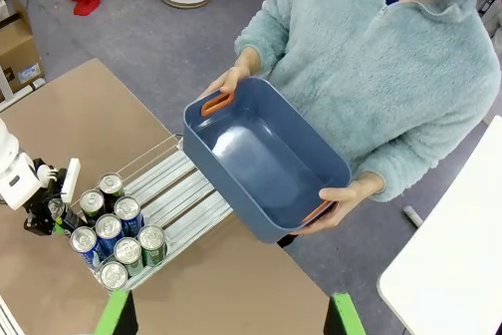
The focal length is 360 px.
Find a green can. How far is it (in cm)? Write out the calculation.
Location: (150, 236)
Endpoints: (141, 248), (165, 242)
Size in pixels = sqrt((165 - 141)^2 + (248 - 242)^2) = 25 px
Actual size ≈ 4.8 cm
Distance = focal length * actual size / size in pixels = 360 * 4.8 / 25 = 69.1 cm
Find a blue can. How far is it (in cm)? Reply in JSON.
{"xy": [109, 231], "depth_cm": 66.0}
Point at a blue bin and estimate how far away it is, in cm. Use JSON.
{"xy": [255, 148], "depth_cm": 71.7}
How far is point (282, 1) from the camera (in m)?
0.706
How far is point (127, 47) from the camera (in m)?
2.224
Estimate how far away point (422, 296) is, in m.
0.858
